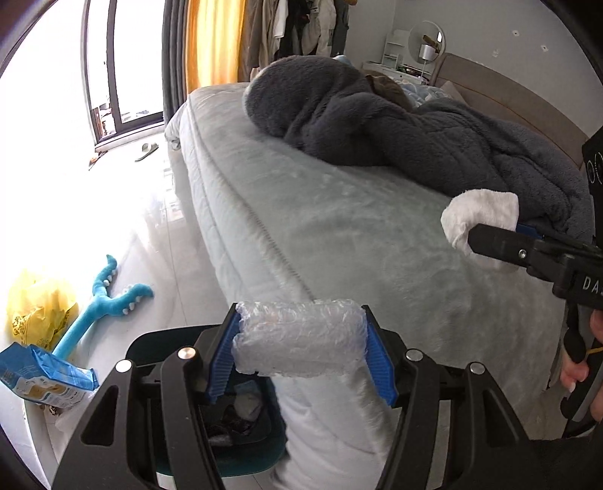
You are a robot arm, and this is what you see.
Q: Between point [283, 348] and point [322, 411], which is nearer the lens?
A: point [283, 348]
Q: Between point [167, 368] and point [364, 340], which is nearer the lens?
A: point [167, 368]
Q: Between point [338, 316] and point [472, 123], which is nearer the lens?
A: point [338, 316]
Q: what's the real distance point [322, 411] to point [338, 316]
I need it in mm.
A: 109
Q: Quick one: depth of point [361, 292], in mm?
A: 179
